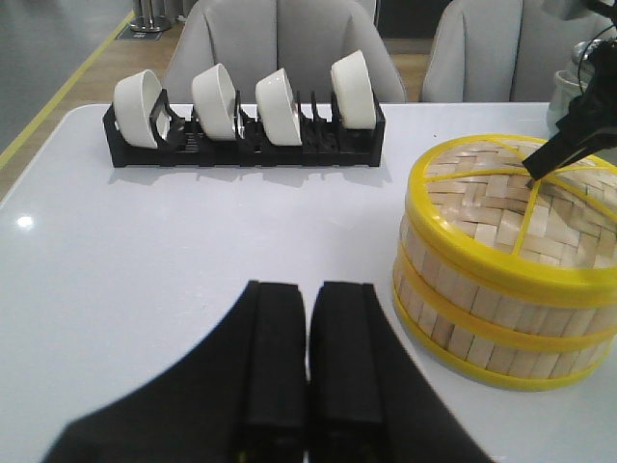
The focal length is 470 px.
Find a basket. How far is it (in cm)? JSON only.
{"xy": [506, 260], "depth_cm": 35.7}
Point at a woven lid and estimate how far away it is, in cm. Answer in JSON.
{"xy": [536, 240], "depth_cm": 37.3}
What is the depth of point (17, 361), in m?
0.44
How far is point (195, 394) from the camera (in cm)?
7.2
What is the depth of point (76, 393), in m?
0.41
